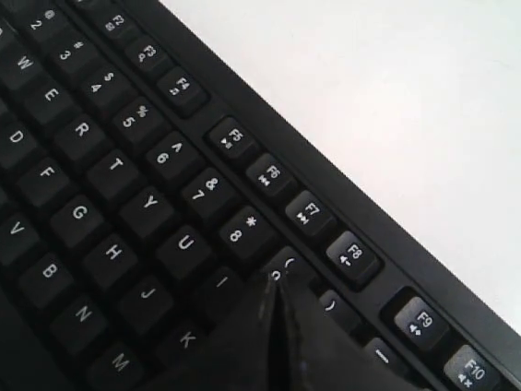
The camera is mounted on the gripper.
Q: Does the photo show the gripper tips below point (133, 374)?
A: No.
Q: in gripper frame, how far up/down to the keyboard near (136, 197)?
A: Shift 22 millimeters up.
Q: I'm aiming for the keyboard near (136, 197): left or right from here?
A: left
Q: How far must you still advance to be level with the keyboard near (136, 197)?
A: 44 millimeters in the pointing direction.
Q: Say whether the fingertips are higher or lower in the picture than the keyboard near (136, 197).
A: In the picture, the fingertips appear lower than the keyboard near (136, 197).
